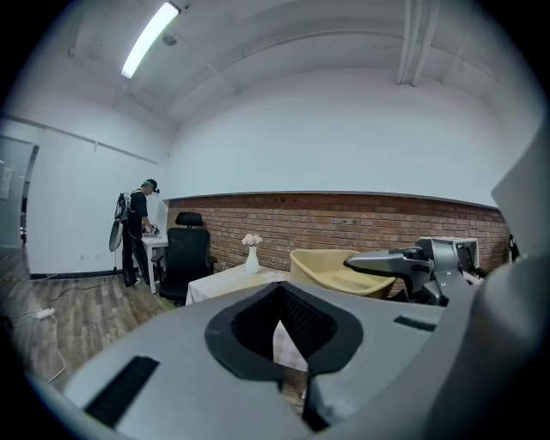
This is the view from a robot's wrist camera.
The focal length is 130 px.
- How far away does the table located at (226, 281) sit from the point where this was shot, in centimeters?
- Roughly 75.6 centimeters from the viewpoint.
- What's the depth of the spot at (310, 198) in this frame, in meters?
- It's 1.167 meters away.
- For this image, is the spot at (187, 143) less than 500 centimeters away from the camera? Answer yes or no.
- Yes.
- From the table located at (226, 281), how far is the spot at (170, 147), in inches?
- 125.4 inches
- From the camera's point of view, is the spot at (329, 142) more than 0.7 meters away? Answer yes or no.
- Yes.
